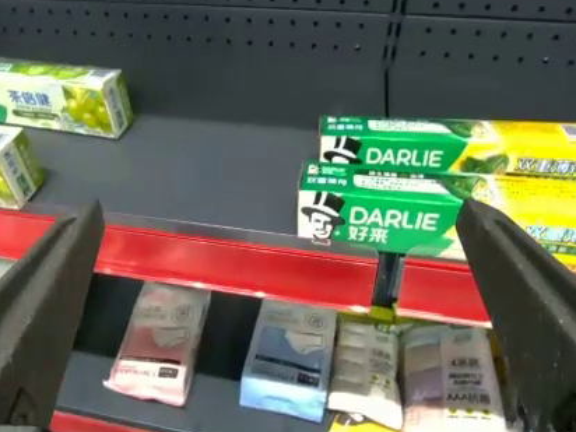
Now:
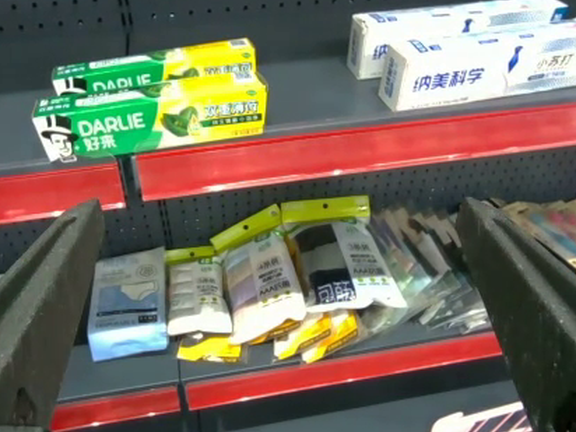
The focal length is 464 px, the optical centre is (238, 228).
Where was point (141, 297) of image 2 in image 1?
[306, 351]
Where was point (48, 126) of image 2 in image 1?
[313, 203]
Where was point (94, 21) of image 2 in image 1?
[351, 49]
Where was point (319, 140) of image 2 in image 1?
out of view
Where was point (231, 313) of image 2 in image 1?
[403, 407]
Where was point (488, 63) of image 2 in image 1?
out of view
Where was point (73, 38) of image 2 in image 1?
[321, 65]
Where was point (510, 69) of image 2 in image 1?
out of view
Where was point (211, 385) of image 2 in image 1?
out of view
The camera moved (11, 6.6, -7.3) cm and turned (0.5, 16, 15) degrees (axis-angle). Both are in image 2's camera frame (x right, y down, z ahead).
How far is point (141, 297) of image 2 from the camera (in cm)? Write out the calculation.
In image 1: (306, 351)
Lens distortion: small
Corrected for the turn = (306, 351) rotated by (-0.5, -16, -15) degrees = (207, 349)
Shift in x = 207 − 141 = 66 px
Pixels from centre = 207 − 238 = -31 px
Depth = (focal length × move right − pixels from centre × move ahead) ÷ shift = (464 × 11 − (-31) × (-7.3)) ÷ 66 = (5104 − 226.3) ÷ 66 = 4877.7 ÷ 66 = 73.9 cm
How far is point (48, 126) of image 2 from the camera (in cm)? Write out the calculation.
In image 1: (313, 203)
Lens distortion: small
Corrected for the turn = (313, 203) rotated by (-0.5, -16, -15) degrees = (176, 206)
Shift in x = 176 − 48 = 128 px
Pixels from centre = 176 − 238 = -62 px
Depth = (focal length × move right − pixels from centre × move ahead) ÷ shift = (464 × 11 − (-62) × (-7.3)) ÷ 128 = (5104 − 452.6) ÷ 128 = 4651.4 ÷ 128 = 36.3 cm
